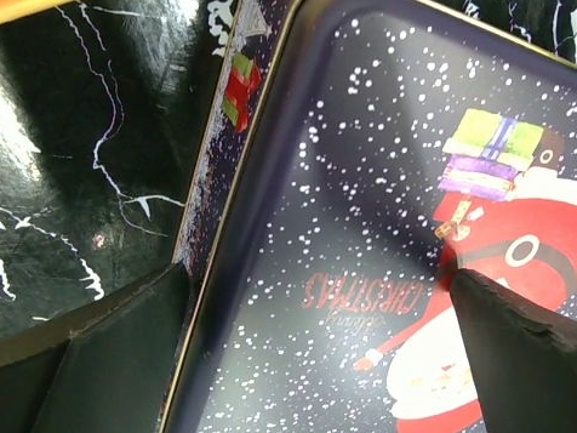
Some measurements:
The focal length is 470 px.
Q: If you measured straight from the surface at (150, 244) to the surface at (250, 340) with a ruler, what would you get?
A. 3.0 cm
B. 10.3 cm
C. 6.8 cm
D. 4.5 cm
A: C. 6.8 cm
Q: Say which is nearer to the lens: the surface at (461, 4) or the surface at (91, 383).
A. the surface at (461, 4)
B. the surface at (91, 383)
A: B. the surface at (91, 383)
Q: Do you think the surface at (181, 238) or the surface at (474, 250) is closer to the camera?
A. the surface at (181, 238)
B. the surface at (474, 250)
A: B. the surface at (474, 250)
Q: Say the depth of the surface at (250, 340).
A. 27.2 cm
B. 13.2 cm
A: B. 13.2 cm
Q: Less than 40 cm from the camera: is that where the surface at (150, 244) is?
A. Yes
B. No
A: A. Yes
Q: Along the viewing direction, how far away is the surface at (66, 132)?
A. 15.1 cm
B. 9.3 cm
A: A. 15.1 cm
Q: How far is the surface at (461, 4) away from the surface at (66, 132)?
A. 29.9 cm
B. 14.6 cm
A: B. 14.6 cm
